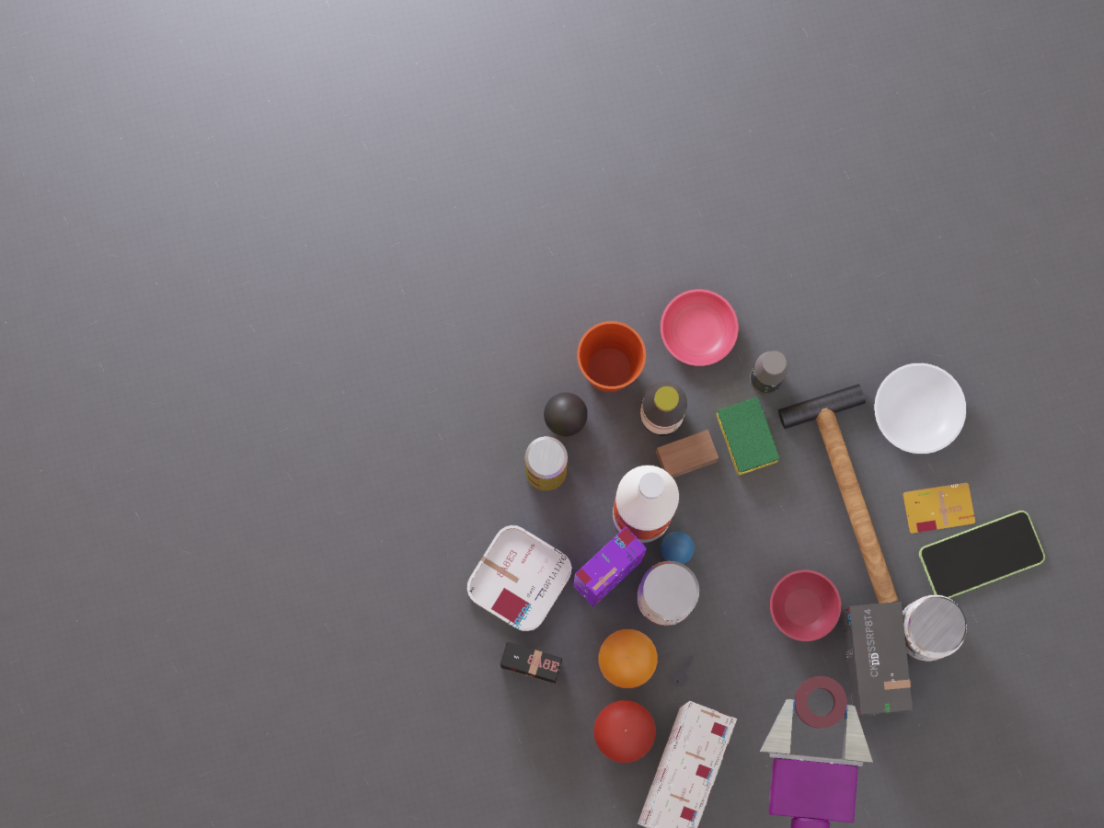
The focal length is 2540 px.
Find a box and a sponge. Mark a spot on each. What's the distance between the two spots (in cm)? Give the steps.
Box: pixel (531, 662), depth ~ 317.4 cm
Sponge: pixel (747, 436), depth ~ 327.1 cm
Gap in the image plane ~ 39.5 cm
Depth gap = 327.1 - 317.4 = 9.7 cm
Straight-line distance = sqrt(gap in the image plane**2 + depth gap**2) = sqrt(39.5**2 + 9.7**2) = 40.7 cm
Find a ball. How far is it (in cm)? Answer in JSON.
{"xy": [677, 547], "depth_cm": 323.8}
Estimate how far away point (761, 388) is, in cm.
327.7
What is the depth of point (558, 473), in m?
3.163
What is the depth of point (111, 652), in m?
3.259
